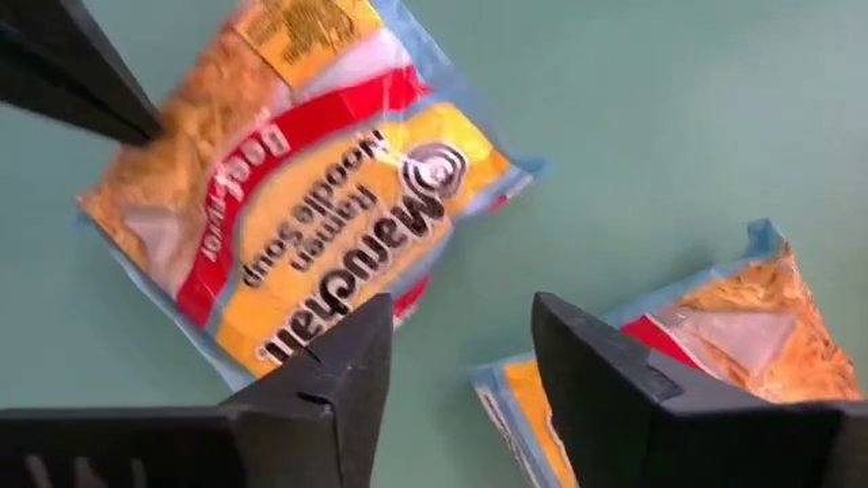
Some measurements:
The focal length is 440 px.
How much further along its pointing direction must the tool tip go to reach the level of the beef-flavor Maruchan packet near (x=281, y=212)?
Around 3.7 cm
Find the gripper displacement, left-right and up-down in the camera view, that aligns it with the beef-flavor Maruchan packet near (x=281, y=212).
Left 5.8 cm, up 1.7 cm
